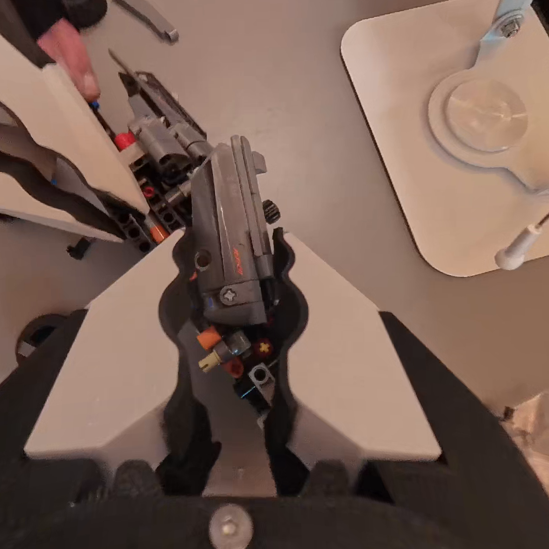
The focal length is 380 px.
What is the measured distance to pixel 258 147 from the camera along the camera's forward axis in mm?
291

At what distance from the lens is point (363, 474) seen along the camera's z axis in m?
0.067

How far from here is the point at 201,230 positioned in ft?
0.464

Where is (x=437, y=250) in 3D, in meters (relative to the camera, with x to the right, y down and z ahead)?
(0.114, -0.018, 0.284)

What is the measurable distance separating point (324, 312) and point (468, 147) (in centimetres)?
26.5

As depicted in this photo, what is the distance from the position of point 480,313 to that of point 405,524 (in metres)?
0.258

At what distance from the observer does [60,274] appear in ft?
0.838

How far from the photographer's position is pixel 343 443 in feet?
0.219

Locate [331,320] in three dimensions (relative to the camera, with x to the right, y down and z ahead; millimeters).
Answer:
(13, 11, 92)

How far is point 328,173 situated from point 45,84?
0.685 feet

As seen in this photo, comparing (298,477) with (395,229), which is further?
(395,229)

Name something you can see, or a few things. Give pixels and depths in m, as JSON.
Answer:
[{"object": "model", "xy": [231, 256], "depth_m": 0.137}]

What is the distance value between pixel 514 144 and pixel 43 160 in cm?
31.8

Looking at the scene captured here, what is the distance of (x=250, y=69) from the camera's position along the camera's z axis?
1.003 feet

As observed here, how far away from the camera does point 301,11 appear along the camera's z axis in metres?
0.322

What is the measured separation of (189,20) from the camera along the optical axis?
310 mm
